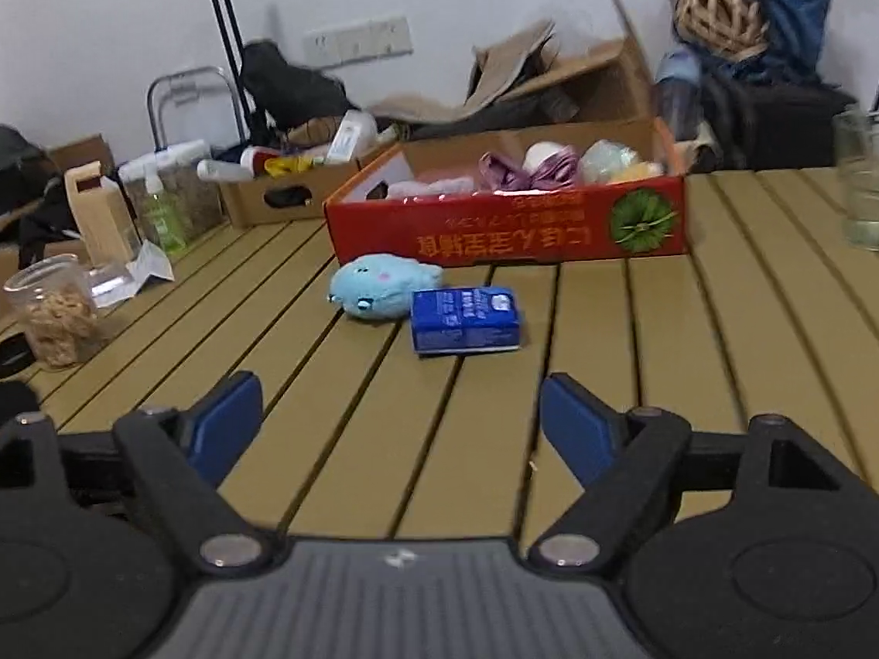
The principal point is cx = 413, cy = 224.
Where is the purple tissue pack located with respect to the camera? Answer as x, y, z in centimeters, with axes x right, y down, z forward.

(3.1, 5.0, 38.2)

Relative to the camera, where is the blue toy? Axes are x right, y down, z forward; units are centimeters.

(-2.4, 3.1, 44.4)

